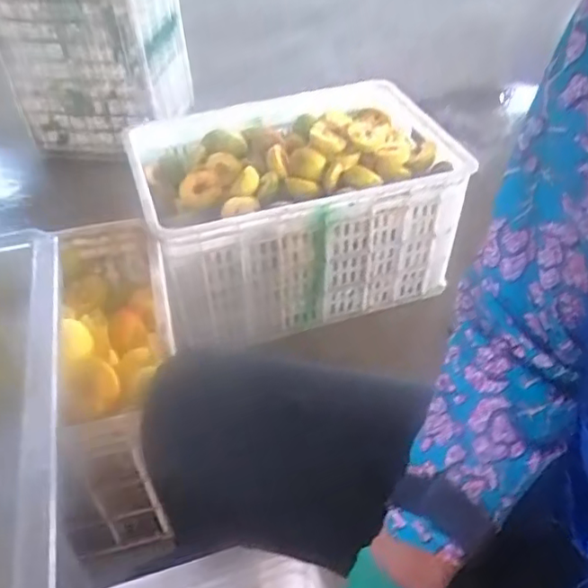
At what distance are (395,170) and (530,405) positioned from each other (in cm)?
69.0

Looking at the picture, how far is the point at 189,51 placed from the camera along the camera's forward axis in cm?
131.6

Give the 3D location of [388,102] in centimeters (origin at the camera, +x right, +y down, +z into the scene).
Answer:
(16.9, -34.2, 104.4)

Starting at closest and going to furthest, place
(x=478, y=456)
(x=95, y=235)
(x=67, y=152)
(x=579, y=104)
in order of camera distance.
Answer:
(x=579, y=104)
(x=478, y=456)
(x=95, y=235)
(x=67, y=152)

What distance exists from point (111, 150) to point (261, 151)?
568mm

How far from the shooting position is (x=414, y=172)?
0.938m

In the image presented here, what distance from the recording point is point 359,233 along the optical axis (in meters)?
0.934

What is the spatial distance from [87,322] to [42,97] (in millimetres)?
841

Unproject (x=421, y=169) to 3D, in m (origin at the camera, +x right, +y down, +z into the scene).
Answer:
(0.205, -0.201, 0.946)

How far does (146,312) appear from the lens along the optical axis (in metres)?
0.784

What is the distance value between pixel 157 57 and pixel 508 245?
3.412ft

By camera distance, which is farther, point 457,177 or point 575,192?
point 457,177

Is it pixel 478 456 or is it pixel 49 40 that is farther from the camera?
pixel 49 40

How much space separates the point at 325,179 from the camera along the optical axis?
942mm

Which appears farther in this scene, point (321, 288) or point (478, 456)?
point (321, 288)

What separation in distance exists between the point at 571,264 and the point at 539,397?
89 mm

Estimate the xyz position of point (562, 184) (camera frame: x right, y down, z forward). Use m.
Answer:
(0.126, -0.051, 0.276)

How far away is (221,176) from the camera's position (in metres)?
0.970

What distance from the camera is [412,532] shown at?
333mm

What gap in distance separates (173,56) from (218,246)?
0.614 m

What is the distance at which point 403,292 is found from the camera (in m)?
1.062

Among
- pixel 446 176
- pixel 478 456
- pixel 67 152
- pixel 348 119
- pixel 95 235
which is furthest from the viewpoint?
pixel 67 152

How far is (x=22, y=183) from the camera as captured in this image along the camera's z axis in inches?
55.95
